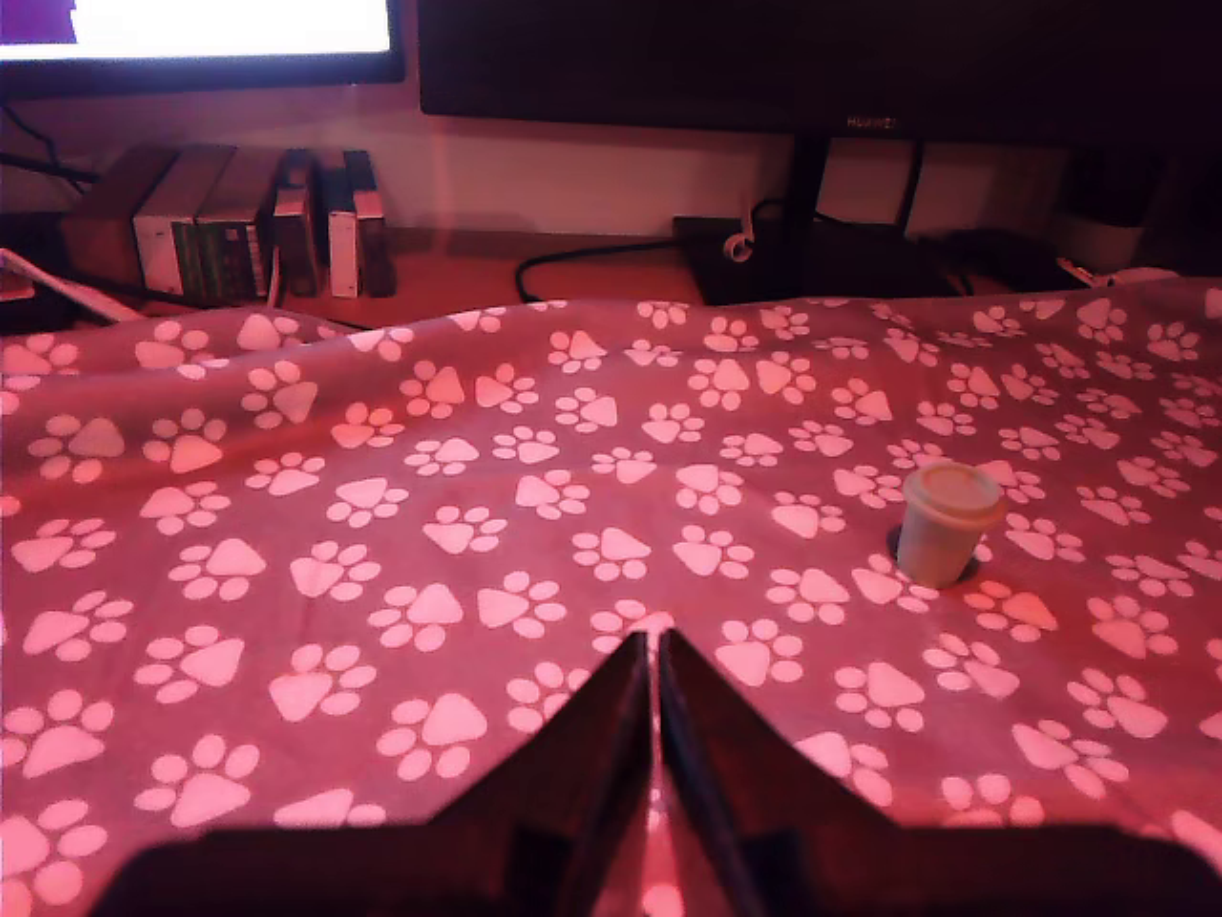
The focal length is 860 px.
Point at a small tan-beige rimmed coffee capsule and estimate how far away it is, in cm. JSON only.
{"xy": [951, 497], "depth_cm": 30.2}
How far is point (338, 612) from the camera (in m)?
0.29
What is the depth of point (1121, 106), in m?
0.56
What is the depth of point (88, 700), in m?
0.25
